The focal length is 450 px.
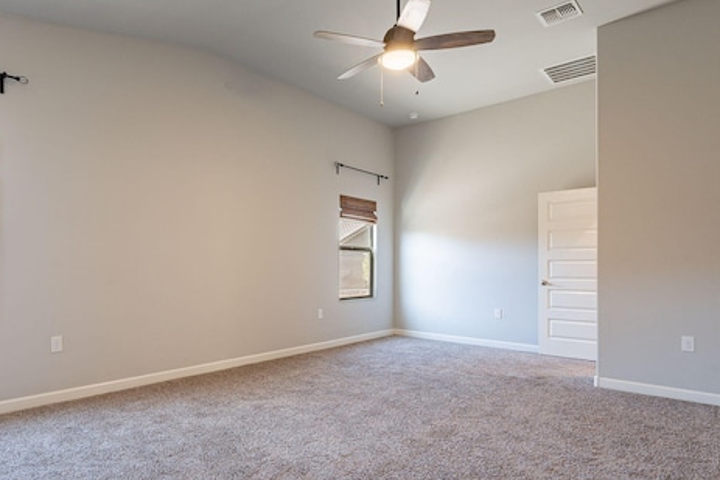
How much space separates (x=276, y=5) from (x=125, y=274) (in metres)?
2.60

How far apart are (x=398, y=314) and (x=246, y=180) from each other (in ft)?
11.2

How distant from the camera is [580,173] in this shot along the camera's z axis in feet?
18.9

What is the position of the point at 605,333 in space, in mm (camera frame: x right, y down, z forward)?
(2169, 851, 4258)

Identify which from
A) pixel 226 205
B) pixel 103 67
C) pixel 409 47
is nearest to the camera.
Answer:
pixel 409 47

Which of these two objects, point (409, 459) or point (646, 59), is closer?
point (409, 459)

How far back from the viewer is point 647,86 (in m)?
4.21

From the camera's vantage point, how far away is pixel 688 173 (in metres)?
4.00

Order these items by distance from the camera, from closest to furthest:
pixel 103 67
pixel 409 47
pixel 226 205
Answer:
pixel 409 47
pixel 103 67
pixel 226 205

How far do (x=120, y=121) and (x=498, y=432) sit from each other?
391 centimetres

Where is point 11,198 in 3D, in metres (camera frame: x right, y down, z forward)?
(-2.63, -0.32, 3.13)

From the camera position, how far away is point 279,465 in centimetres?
237

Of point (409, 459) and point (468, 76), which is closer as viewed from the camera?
point (409, 459)

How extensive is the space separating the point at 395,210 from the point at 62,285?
16.1 feet

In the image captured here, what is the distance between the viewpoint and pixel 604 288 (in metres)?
4.29

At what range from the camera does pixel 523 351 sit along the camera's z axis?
5888 millimetres

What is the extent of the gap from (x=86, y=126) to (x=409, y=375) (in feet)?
12.3

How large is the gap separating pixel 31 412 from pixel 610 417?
14.0 feet

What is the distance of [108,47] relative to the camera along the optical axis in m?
3.78

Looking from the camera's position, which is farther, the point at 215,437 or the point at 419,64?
the point at 419,64

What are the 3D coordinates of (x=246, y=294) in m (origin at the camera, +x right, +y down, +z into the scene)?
(-1.27, 0.61, 4.83)

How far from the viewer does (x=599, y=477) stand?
2415 mm

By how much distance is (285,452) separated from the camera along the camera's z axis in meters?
2.54
